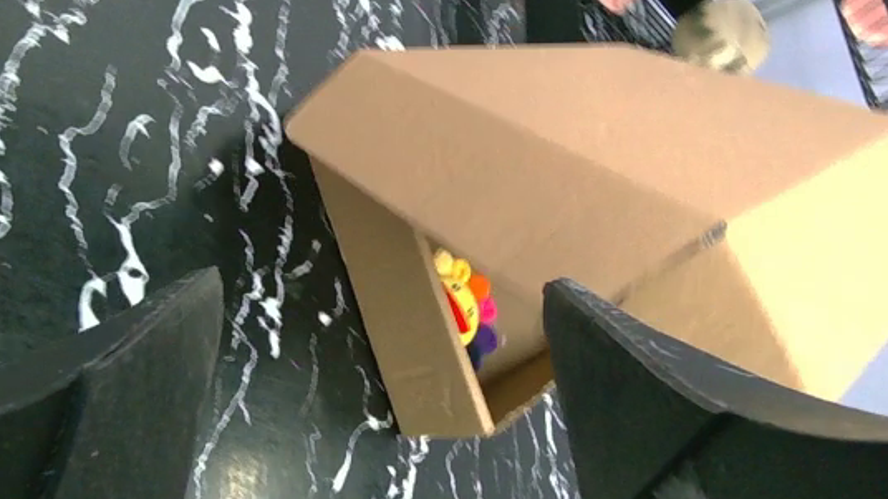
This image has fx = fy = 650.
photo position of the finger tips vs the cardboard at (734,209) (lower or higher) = lower
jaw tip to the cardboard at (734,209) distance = 12.7 cm
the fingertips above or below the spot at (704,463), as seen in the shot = above
